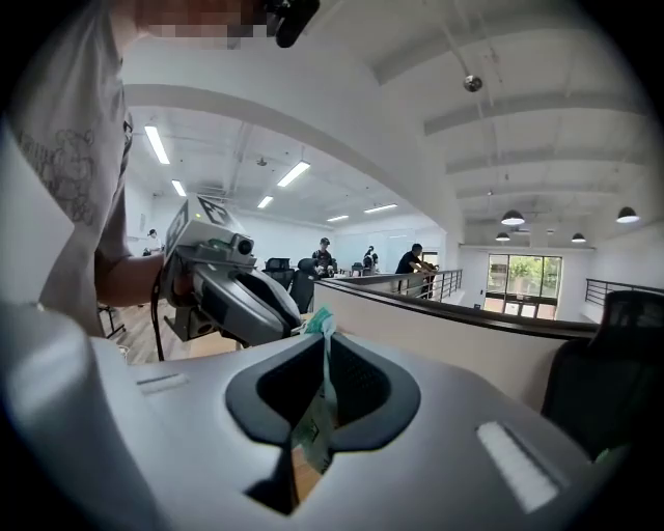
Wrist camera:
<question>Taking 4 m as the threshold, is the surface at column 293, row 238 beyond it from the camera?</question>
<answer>Yes</answer>
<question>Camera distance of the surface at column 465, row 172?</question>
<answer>2.94 m</answer>
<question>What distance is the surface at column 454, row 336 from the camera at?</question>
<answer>0.45 m</answer>
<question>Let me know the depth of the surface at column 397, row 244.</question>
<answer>5.33 m</answer>
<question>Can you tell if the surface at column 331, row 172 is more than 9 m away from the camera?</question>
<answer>No</answer>
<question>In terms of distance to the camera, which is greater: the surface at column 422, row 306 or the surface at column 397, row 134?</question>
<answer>The surface at column 397, row 134</answer>
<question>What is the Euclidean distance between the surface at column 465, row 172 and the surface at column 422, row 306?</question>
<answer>4.50 m</answer>
